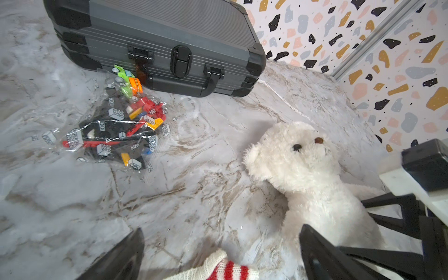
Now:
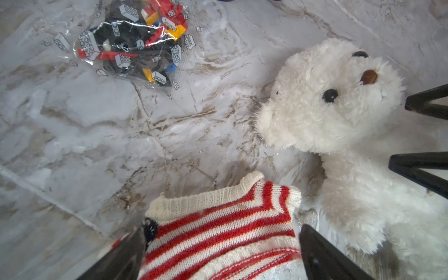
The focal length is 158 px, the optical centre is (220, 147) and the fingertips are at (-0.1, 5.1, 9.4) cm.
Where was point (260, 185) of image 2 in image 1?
[222, 266]
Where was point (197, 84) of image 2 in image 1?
[170, 163]
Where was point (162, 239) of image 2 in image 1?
out of view
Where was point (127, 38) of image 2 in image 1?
[111, 131]
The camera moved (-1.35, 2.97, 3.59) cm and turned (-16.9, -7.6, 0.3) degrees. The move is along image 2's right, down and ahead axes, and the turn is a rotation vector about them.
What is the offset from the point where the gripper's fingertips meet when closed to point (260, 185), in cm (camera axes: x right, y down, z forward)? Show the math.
In image 1: (222, 266)
Lens distortion: small, but non-square pixels can throw off triangulation
Depth by eye ≈ 16.2 cm
Right of the camera ≈ 4.0 cm
Down from the camera ≈ 3.7 cm
From the fingertips = (right, down, depth) − fingertips = (4.0, 3.7, 16.2) − (-0.1, 5.1, 9.4) = (4.1, -1.4, 6.8) cm
Would closing now pinch that exact spot? no
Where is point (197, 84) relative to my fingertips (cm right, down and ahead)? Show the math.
In image 1: (170, 163)
Lens distortion: small, but non-square pixels can throw off triangulation
Depth by eye ≈ 20.8 cm
Right of the camera ≈ -3.0 cm
Down from the camera ≈ -7.8 cm
From the fingertips = (right, down, depth) − fingertips = (-3.0, -7.8, 20.8) − (-0.1, 5.1, 9.4) = (-2.9, -12.9, 11.4) cm
Would closing now pinch that exact spot? no
